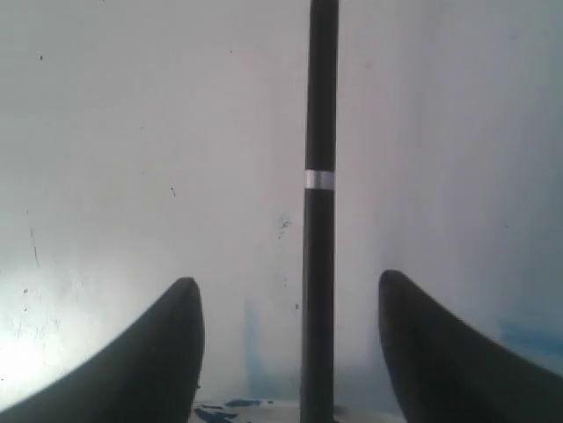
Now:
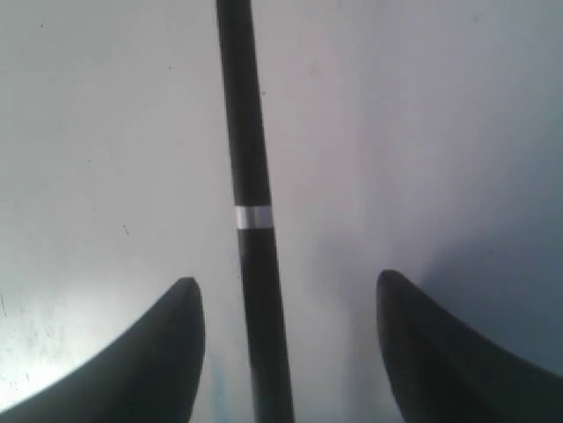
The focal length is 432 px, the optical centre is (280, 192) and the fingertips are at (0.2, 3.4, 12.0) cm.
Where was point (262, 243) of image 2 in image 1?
[324, 202]
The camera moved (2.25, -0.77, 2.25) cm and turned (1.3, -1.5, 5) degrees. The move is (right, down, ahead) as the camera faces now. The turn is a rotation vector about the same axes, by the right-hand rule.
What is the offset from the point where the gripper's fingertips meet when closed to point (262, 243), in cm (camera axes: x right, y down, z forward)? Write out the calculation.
In image 1: (324, 202)
Lens distortion: small
Corrected for the turn = (324, 202) rotated by (-1.3, 1.5, -5) degrees = (337, 207)
Shift in x = 337 - 262 = 75 px
Pixels from centre = 337 - 280 = 57 px
Depth = (focal length × move right - pixels from centre × move ahead) / shift = (432 × 2.25 - 57 × 2.25) / 75 = (972 - 128.25) / 75 = 843.75 / 75 = 11.2 cm
Right of the camera = (x - centre x) × depth / focal length = (262 - 280) × 11.2 / 432 = -0.5 cm
Down from the camera = (y - centre y) × depth / focal length = (243 - 192) × 11.2 / 432 = 1.3 cm
From the fingertips = (right, down, depth) - fingertips = (-0.5, 1.3, 11.2) - (0.2, 3.4, 12.0) = (-0.7, -2.1, -0.8) cm
Would closing now pinch that exact spot? no
